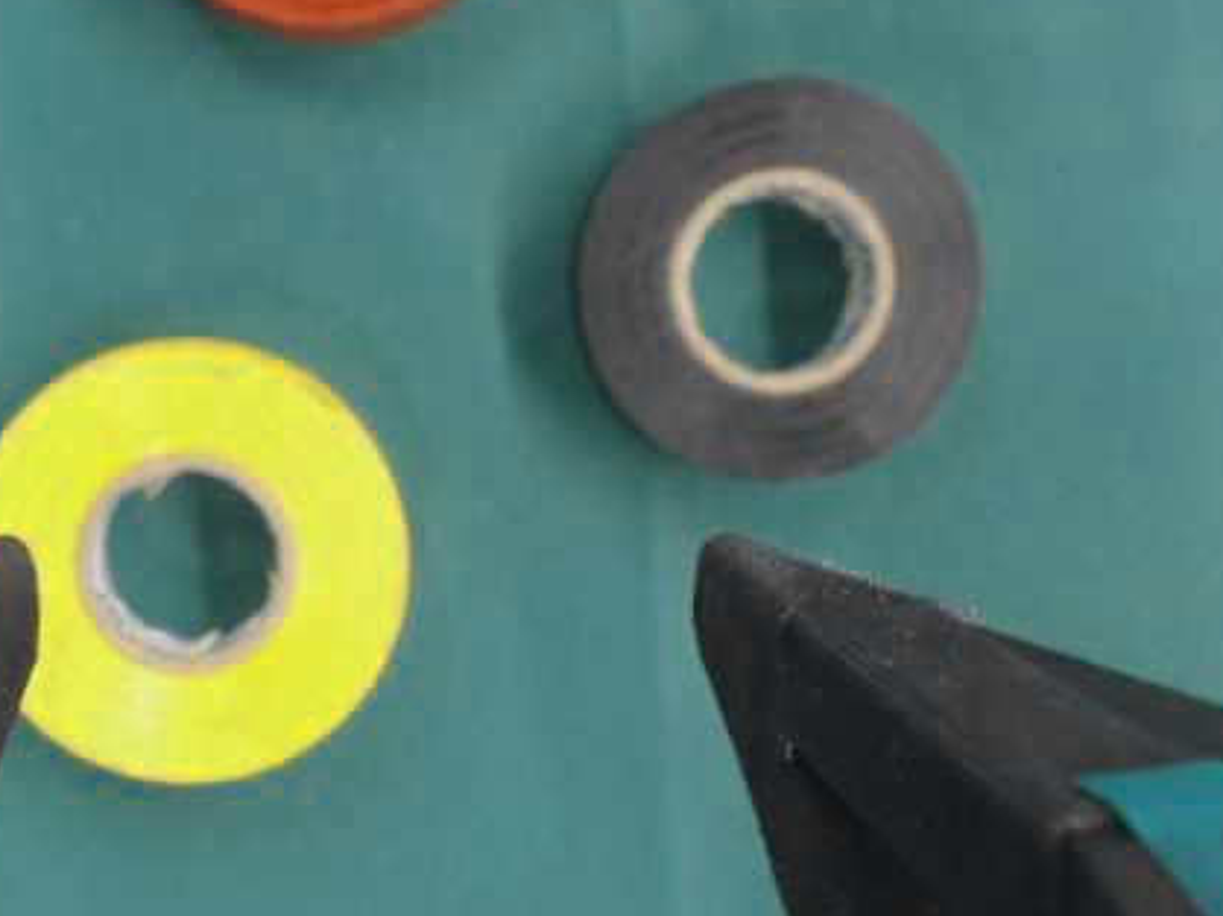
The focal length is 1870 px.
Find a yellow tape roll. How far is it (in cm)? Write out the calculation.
Location: (153, 706)
Opposite edges: (124, 350), (268, 768)
Size in the image = √((268 − 124)² + (768 − 350)²) = 442 px
Physical size ≈ 7.4 cm
Distance = focal length × physical size / size in the image = 1870 × 7.4 / 442 = 31.3 cm
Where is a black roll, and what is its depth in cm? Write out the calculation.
Location: (817, 144)
Opposite edges: (580, 279), (981, 279)
Size in the image = 981 − 580 = 401 px
Physical size ≈ 6.7 cm
Distance = focal length × physical size / size in the image = 1870 × 6.7 / 401 = 31.2 cm
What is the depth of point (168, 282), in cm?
32.8
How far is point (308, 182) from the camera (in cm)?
32.8
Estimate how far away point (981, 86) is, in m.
0.328
